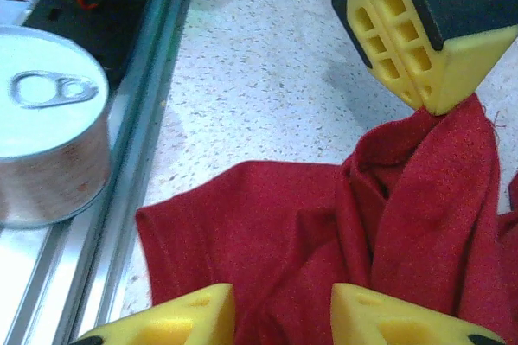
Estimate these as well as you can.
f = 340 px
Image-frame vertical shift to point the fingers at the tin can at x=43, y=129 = up
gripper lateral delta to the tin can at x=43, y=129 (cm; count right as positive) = -9.6
